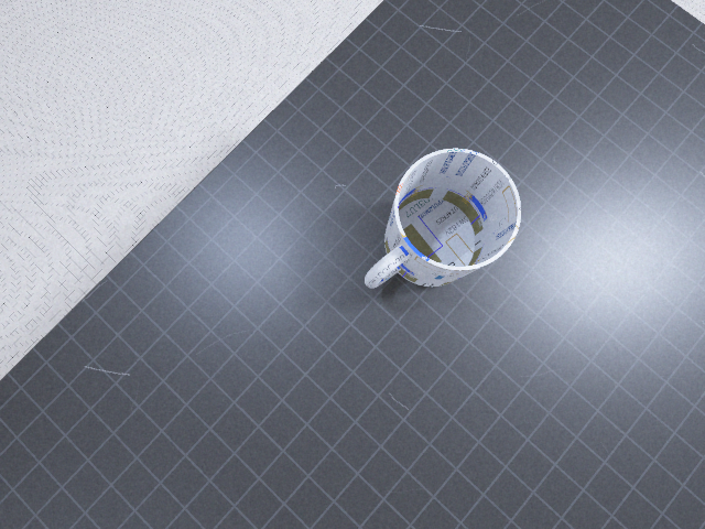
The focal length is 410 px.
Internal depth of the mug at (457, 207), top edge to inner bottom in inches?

3.5 in

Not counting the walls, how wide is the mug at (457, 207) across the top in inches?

2.8 in

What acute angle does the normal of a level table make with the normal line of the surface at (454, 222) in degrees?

0 degrees

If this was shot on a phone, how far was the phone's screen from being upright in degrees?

81 degrees

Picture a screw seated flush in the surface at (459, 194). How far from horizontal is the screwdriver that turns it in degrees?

0 degrees

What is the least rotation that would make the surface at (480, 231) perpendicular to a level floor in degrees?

0 degrees

